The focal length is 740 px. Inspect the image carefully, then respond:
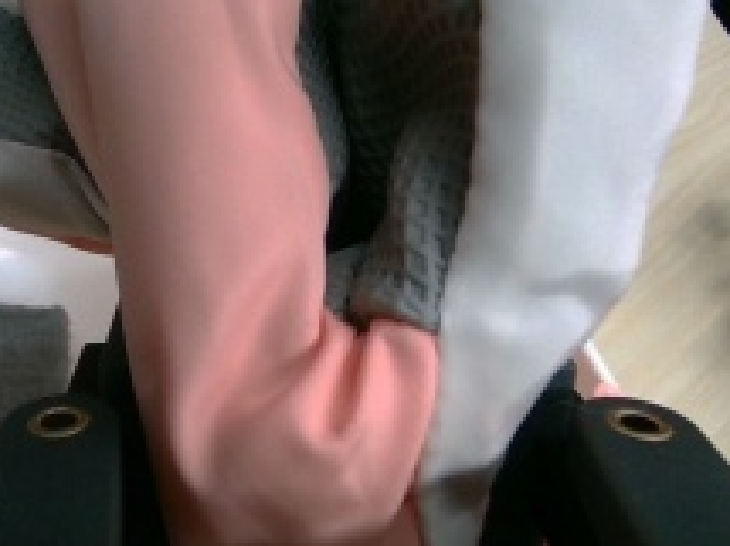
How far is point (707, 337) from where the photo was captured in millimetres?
469

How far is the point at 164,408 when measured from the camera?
7.0 centimetres

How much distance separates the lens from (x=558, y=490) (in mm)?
81

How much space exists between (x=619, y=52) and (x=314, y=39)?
0.03m

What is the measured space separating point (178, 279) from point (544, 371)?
3.7cm

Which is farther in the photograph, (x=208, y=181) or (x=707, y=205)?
(x=707, y=205)

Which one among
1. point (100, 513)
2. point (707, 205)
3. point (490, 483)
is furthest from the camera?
point (707, 205)

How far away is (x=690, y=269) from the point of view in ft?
1.59

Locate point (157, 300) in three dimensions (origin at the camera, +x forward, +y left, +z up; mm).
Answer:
(67, 20, -3)

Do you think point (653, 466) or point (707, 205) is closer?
point (653, 466)

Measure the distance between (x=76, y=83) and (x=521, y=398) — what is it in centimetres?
5.4

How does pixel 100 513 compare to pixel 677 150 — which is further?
pixel 677 150

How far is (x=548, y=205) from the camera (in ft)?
0.23

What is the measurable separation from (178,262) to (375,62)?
0.03 metres

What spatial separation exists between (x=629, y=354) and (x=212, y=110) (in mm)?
390

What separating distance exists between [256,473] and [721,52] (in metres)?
0.65

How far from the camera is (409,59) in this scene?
0.238 feet

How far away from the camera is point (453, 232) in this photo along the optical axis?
0.07m

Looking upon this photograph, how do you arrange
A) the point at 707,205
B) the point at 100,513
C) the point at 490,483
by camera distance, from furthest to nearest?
1. the point at 707,205
2. the point at 490,483
3. the point at 100,513

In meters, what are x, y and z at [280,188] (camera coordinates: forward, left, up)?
(0.068, 0.008, 0.008)

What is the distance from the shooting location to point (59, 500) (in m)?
0.06

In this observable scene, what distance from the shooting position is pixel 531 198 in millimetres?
68

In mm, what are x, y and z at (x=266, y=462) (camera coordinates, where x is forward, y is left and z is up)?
(69, 9, -18)
